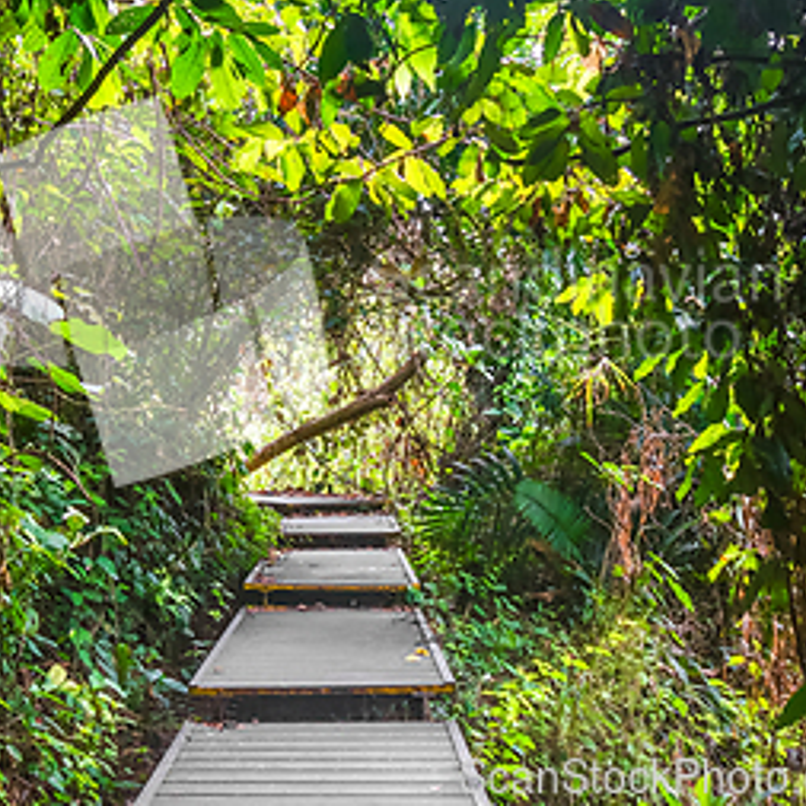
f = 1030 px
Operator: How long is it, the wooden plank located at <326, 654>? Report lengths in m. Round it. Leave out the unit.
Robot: 1.1
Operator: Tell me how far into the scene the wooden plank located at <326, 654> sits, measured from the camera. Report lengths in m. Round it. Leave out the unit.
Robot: 4.9
